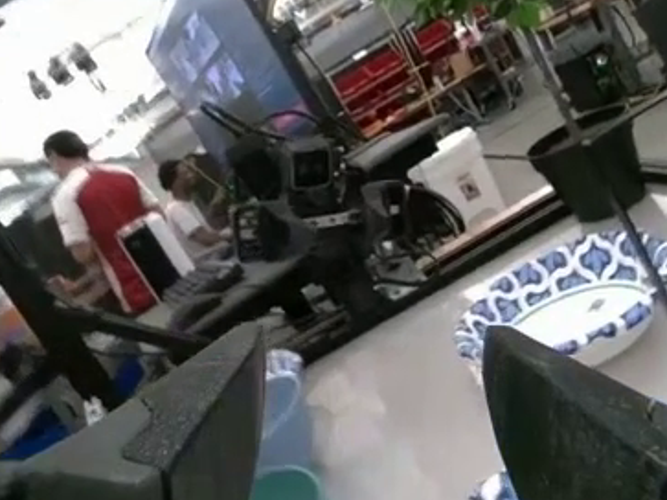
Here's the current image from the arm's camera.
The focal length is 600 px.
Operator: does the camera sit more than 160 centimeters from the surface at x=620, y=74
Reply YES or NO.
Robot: YES
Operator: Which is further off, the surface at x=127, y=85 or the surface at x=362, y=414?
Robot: The surface at x=127, y=85
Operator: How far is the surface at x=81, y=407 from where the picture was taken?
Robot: Approx. 75.9 centimeters
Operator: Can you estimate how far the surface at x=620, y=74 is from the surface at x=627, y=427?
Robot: Approx. 422.3 centimeters
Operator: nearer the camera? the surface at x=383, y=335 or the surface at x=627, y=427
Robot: The surface at x=627, y=427
